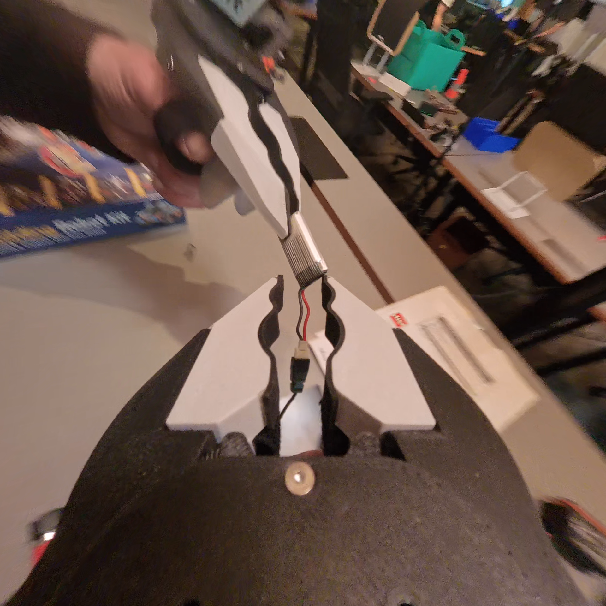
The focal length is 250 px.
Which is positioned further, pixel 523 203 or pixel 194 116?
pixel 523 203

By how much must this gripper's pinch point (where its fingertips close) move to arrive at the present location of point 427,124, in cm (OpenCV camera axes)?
(79.3, -112.0, 146.7)

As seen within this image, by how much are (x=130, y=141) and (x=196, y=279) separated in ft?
0.605

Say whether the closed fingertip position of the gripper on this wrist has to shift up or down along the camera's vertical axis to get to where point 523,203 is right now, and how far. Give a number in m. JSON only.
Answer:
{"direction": "up", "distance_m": 0.502}

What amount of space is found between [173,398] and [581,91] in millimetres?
1675

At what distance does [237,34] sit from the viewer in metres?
0.175

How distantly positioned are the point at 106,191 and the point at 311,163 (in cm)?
40.4

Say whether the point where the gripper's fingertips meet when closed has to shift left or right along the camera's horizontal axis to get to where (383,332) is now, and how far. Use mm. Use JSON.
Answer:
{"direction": "right", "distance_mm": 28}

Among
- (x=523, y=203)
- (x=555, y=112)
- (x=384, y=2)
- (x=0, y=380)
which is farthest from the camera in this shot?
(x=384, y=2)

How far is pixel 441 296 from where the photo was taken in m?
0.454

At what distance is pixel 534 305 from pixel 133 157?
0.655 meters

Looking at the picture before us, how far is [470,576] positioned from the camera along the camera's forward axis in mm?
39

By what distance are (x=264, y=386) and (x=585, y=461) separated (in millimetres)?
526

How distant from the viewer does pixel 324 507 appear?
0.045m

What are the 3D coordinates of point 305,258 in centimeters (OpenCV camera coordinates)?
(0.1, -2.5, 14.1)

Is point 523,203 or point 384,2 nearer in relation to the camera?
point 523,203

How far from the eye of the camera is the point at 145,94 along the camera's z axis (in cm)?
15.8

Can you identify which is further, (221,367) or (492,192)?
(492,192)

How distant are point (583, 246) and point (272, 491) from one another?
1.986 m

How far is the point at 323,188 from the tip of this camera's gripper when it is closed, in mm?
448

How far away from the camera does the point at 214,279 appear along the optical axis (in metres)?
0.362

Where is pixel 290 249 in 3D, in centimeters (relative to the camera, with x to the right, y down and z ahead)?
(-0.7, -3.1, 14.7)

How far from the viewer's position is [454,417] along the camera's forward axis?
0.213 feet

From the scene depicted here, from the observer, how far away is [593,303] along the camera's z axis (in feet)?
1.342

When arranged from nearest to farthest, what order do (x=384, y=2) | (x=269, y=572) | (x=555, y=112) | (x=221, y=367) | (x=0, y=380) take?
(x=269, y=572)
(x=221, y=367)
(x=0, y=380)
(x=555, y=112)
(x=384, y=2)

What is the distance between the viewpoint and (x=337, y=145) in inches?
25.35

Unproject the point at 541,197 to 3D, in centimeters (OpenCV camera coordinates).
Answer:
(143.2, -63.1, 152.4)
